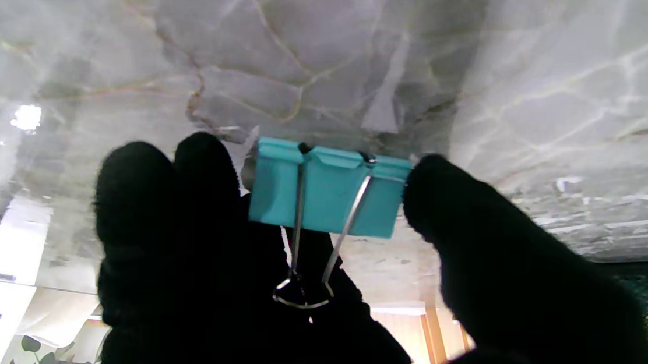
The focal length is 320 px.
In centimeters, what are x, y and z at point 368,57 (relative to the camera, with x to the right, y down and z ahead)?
(1.0, -2.7, 7.0)

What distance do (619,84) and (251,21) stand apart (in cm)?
8.5

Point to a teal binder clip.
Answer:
[328, 188]

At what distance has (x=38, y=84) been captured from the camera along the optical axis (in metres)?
0.079

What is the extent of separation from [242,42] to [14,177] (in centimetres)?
13.0

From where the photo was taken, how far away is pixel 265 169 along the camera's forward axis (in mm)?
87

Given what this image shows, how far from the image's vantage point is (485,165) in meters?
0.111

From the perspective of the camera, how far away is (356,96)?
3.21 inches

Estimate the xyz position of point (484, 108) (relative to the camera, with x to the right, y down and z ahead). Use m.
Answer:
(0.042, -0.019, 0.085)

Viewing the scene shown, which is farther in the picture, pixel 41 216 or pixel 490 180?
pixel 41 216

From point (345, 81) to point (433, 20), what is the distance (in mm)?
23

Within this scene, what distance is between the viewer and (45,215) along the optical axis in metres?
0.168

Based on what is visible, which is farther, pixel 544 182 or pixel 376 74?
pixel 544 182

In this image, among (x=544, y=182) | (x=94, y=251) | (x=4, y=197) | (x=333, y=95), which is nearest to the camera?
(x=333, y=95)

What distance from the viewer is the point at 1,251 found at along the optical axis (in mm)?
254

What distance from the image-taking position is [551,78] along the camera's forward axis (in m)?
0.075

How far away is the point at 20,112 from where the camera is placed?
89mm
